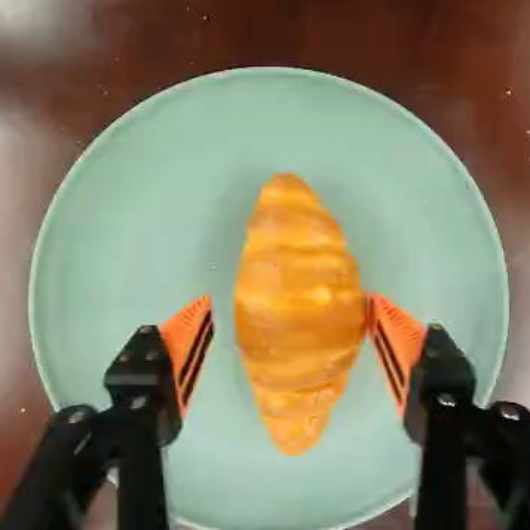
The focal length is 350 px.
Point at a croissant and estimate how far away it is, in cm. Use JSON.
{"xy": [300, 302], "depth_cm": 15.7}
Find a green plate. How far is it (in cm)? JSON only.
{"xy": [146, 220], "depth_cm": 18.9}
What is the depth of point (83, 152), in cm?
19.4
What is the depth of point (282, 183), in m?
0.17
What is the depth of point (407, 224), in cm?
19.0
